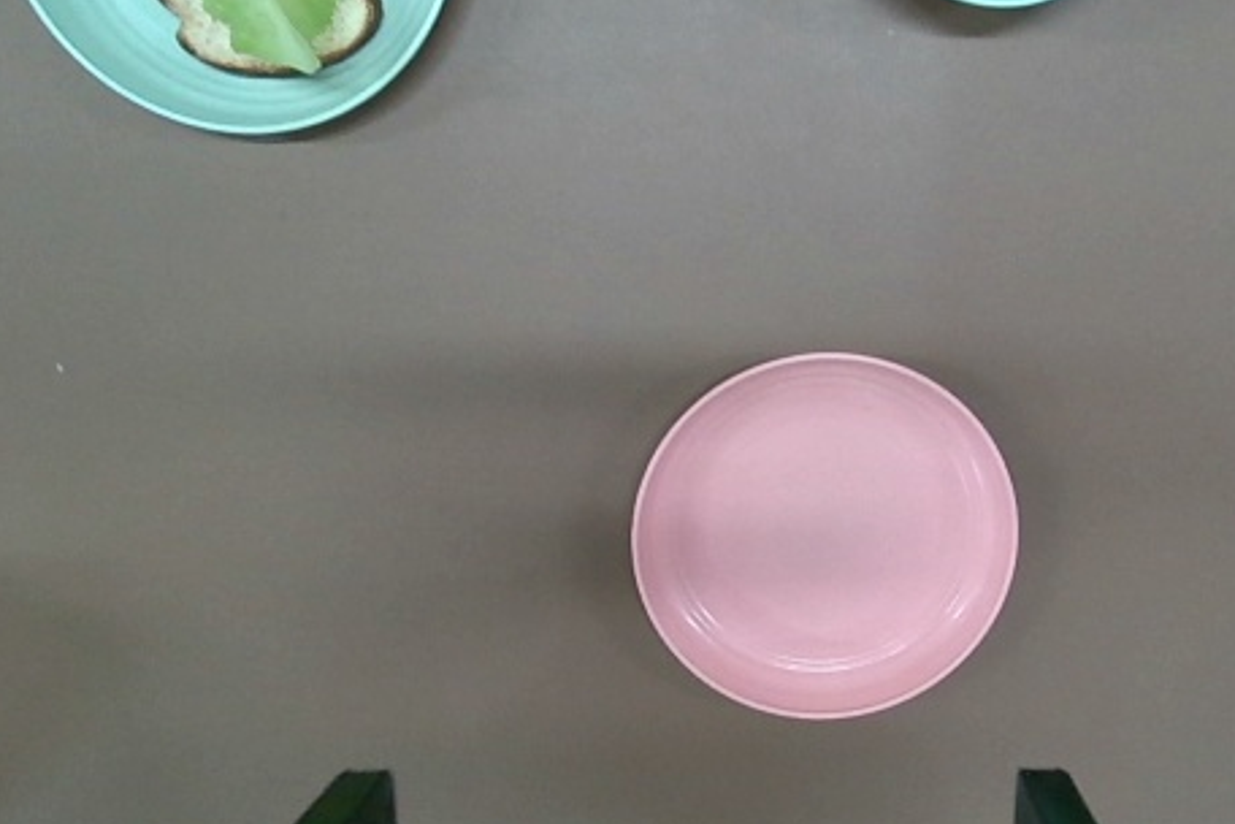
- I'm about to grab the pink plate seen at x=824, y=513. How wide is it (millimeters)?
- 196 mm
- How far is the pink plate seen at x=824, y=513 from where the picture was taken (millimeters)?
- 558 mm
